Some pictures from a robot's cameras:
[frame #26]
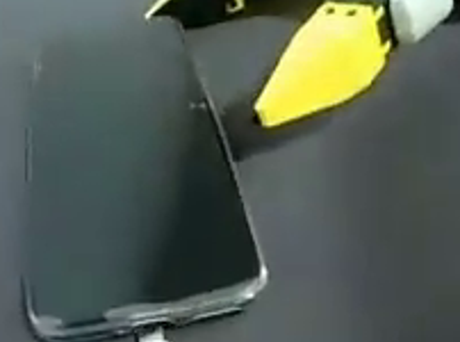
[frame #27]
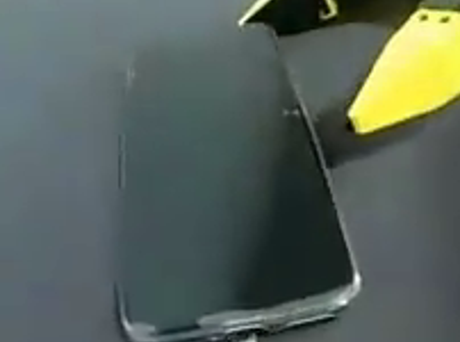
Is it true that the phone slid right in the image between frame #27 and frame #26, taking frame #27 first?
no
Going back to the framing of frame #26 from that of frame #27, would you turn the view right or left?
right
